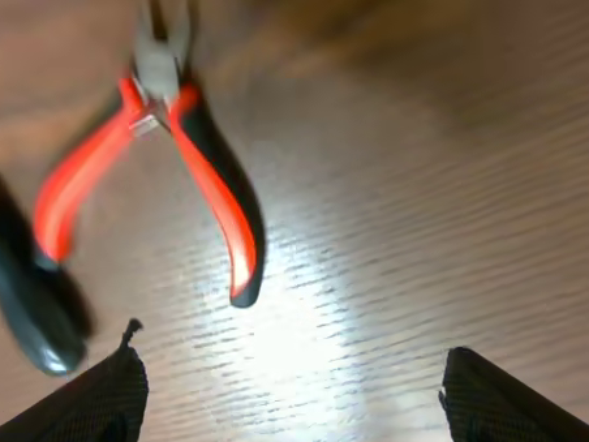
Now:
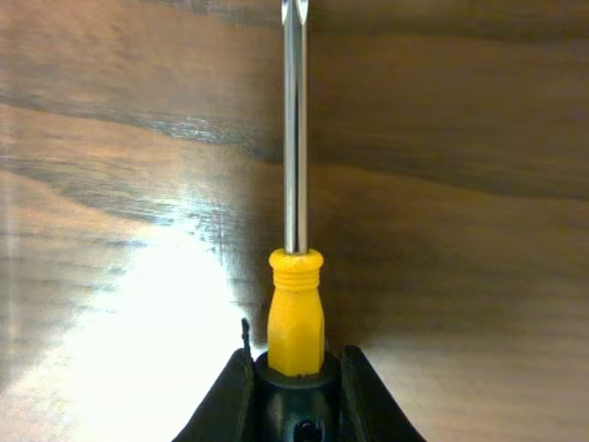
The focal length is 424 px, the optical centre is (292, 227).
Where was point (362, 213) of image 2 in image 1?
[14, 152]
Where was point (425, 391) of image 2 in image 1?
[118, 241]
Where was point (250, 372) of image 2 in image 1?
on the gripper
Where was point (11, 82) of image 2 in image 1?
out of view
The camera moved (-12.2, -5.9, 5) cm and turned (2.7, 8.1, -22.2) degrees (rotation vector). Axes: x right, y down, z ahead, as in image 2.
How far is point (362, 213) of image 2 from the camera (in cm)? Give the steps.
Same point in image 1: (14, 152)
Lens distortion: small
Corrected for the turn = (14, 152) rotated by (-2.7, -8.1, 22.2) degrees = (-23, 45)
Disparity in x = -23 - 362 = -385 px
Pixels from centre = -23 - 292 = -315 px
Depth = (focal length · move right - pixels from centre · move ahead) / disparity = (424 · (-12.2) - (-315) · 5) / (-385) = (-5172.8 - (-1575)) / (-385) = -3597.8 / (-385) = 9.3 cm
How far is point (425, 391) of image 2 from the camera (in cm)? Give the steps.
Same point in image 1: (118, 241)
Lens distortion: small
Corrected for the turn = (118, 241) rotated by (-2.7, -8.1, 22.2) degrees = (49, 179)
Disparity in x = 49 - 425 = -376 px
Pixels from centre = 49 - 292 = -243 px
Depth = (focal length · move right - pixels from centre · move ahead) / disparity = (424 · (-12.2) - (-243) · 5) / (-376) = (-5172.8 - (-1215)) / (-376) = -3957.8 / (-376) = 10.5 cm
